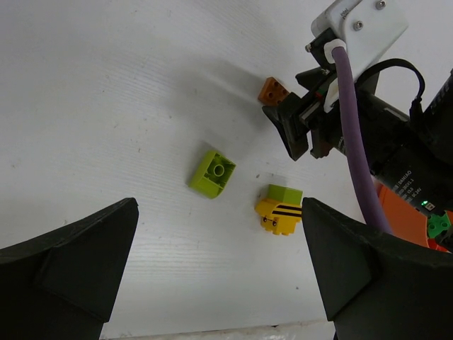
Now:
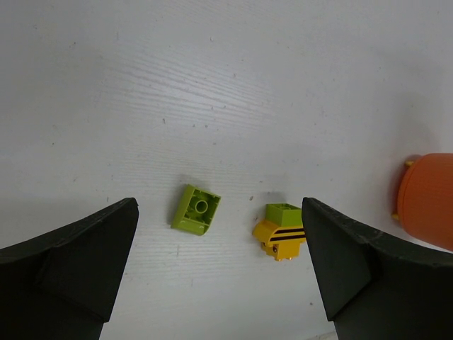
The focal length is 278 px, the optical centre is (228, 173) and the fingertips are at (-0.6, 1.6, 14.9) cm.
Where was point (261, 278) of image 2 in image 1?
[258, 252]
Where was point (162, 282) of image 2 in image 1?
[172, 239]
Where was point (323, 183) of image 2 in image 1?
[318, 176]
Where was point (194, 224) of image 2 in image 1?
[211, 184]
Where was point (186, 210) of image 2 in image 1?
[206, 170]
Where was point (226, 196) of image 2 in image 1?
[238, 168]
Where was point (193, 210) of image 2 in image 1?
[212, 171]
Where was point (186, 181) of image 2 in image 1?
[207, 148]
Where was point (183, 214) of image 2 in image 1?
[203, 174]
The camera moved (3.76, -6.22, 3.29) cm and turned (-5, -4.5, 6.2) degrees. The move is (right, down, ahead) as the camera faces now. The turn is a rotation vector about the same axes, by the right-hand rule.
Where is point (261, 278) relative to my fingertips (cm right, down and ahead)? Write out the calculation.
Match in image 1: (258, 252)
Lens distortion: small
With the camera's turn undone = (258, 252) rotated by (5, 4.5, -6.2) degrees = (286, 222)
Disparity in y = 222 − 278 = -56 px
Pixels from centre = 222 − 173 = 49 px
Depth = (focal length × move down − pixels from centre × move ahead) ÷ disparity = (278 × (-6.22) − 49 × 3.29) ÷ (-56) = (-1729.16 − 161.21) ÷ (-56) = -1890.37 ÷ (-56) = 33.8 cm
Right of the camera = (x − centre x) × depth ÷ focal length = (261 − 228) × 33.8 ÷ 278 = 4.0 cm
Down from the camera = (y − centre y) × depth ÷ focal length = (278 − 173) × 33.8 ÷ 278 = 12.8 cm
From the fingertips = (right, down, depth) − fingertips = (4.0, 12.8, 33.8) − (-0.6, 1.6, 14.9) = (4.6, 11.2, 18.9) cm
Between the fingers? no
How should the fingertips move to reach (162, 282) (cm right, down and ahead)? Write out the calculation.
Match in image 1: (172, 239)
Lens distortion: small
With the camera's turn undone = (172, 239) rotated by (5, 4.5, -6.2) degrees = (201, 218)
Disparity in y = 218 − 282 = -64 px
Pixels from centre = 218 − 173 = 45 px
Depth = (focal length × move down − pixels from centre × move ahead) ÷ disparity = (278 × (-6.22) − 45 × 3.29) ÷ (-64) = (-1729.16 − 148.05) ÷ (-64) = -1877.21 ÷ (-64) = 29.3 cm
Right of the camera = (x − centre x) × depth ÷ focal length = (162 − 228) × 29.3 ÷ 278 = -7.0 cm
Down from the camera = (y − centre y) × depth ÷ focal length = (282 − 173) × 29.3 ÷ 278 = 11.5 cm
From the fingertips = (right, down, depth) − fingertips = (-7.0, 11.5, 29.3) − (-0.6, 1.6, 14.9) = (-6.4, 9.9, 14.4) cm
Between the fingers? no
